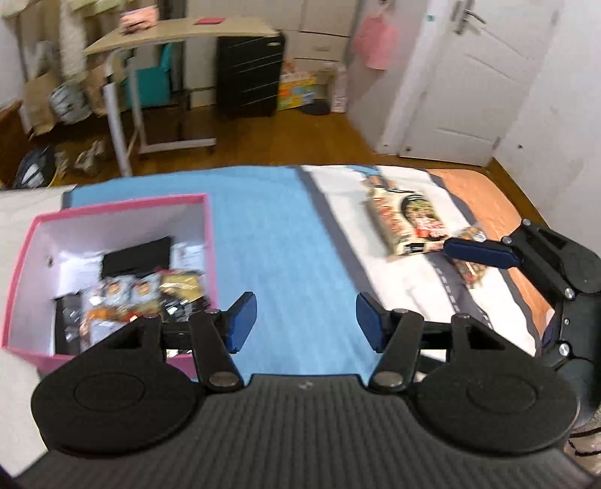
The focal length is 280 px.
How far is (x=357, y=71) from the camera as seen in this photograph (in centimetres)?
156.1

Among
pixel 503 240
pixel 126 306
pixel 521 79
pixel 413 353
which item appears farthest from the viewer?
pixel 521 79

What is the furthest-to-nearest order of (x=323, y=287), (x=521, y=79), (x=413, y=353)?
(x=521, y=79) → (x=323, y=287) → (x=413, y=353)

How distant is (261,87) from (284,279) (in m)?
1.348

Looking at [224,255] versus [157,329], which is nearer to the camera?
[157,329]

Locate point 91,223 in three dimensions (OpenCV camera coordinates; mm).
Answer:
(-306, -12, 321)

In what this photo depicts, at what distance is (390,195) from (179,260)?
15.40 inches

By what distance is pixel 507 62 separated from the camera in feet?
3.578

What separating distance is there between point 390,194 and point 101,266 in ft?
1.734

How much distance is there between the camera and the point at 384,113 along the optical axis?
4.634 ft

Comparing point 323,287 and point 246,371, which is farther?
point 323,287

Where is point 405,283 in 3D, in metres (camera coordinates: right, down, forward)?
(0.172, 0.087, 0.450)

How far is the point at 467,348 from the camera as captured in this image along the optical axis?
66mm

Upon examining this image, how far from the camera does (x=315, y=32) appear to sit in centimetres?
144.7

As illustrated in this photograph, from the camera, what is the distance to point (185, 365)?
22.9cm

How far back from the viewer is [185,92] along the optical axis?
143.3 centimetres

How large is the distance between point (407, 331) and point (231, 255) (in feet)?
1.250

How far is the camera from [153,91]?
3.778ft

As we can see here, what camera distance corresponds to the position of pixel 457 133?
4.888ft

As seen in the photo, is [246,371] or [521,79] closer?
[246,371]

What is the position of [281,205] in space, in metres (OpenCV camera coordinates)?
(-0.040, -0.049, 0.522)

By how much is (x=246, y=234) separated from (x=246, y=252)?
37mm

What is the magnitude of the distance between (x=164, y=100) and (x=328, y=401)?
5.289ft
